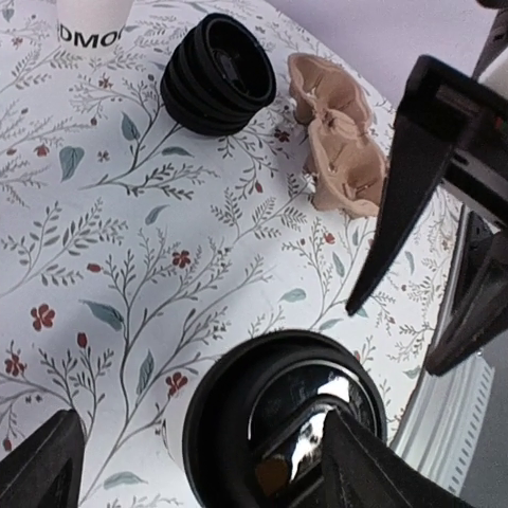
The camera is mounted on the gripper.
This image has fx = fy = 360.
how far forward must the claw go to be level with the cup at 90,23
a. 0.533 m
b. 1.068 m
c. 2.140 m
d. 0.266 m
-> d
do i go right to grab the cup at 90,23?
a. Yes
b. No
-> b
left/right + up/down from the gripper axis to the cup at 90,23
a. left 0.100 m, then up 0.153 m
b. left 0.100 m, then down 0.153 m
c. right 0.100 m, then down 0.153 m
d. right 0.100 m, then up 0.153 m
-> a
